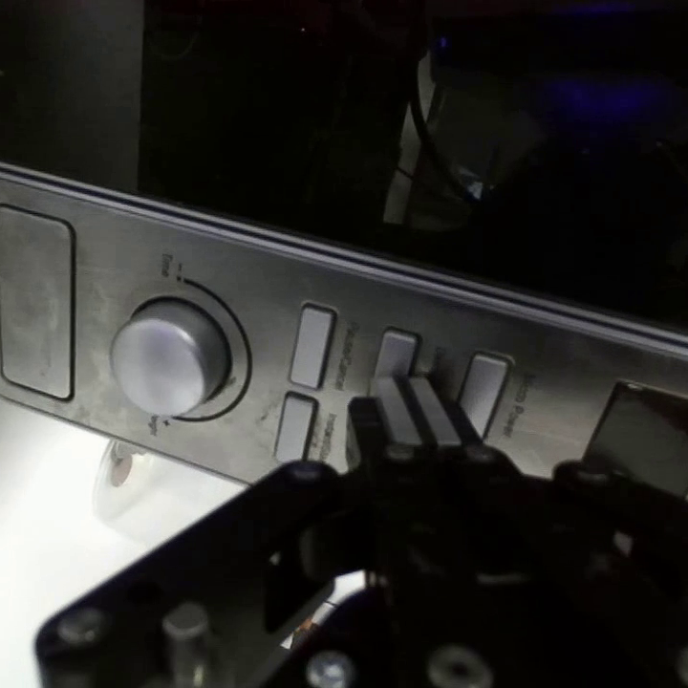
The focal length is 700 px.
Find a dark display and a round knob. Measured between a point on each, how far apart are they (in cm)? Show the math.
Dark display: at (661, 434), depth ≈ 15.9 cm
Round knob: at (169, 356), depth ≈ 19.0 cm
Offset across the image ≈ 11.8 cm
Depth offset = 19.0 − 15.9 = 3.1 cm
Distance = √(offset across the image² + depth offset²) = √(11.8² + 3.1²) = 12.2 cm
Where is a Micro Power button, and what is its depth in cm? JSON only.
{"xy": [483, 391], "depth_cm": 17.0}
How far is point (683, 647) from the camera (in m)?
0.078
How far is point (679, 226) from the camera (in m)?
0.145
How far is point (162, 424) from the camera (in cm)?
21.3
